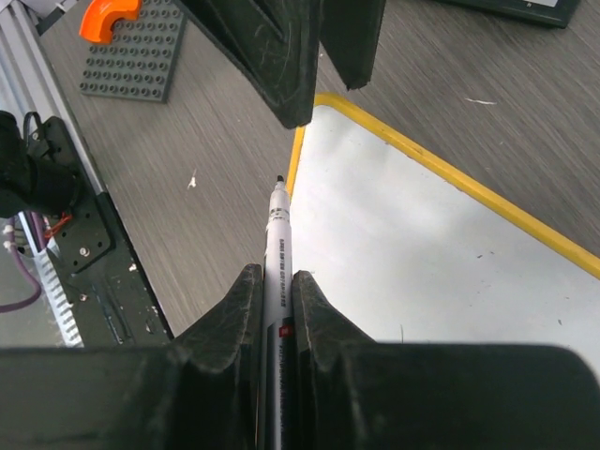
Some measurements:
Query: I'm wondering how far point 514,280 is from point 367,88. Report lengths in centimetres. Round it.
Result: 25 cm
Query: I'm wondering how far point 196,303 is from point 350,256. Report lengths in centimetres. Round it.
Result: 21 cm
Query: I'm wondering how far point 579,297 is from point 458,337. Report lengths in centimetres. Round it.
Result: 8 cm
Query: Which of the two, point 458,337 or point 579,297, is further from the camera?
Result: Point 458,337, I'd say.
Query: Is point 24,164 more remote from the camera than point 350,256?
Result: yes
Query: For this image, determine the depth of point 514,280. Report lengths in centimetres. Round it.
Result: Estimated at 20 cm.
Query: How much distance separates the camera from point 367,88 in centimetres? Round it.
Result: The depth is 40 cm.
